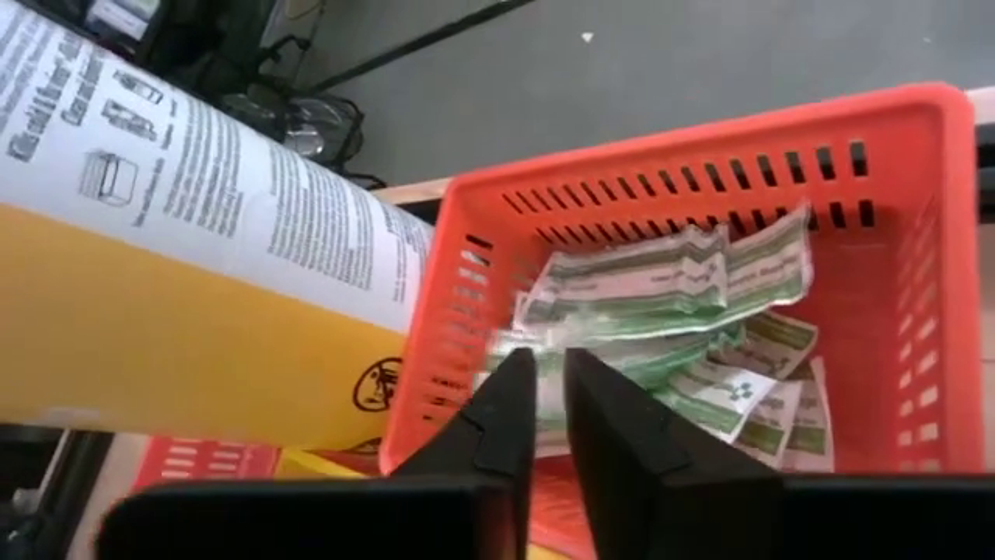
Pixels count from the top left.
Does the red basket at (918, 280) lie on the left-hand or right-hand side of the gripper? right
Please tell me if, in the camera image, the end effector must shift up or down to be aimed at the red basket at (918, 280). up
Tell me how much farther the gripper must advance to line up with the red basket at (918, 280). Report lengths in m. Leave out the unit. 0.013
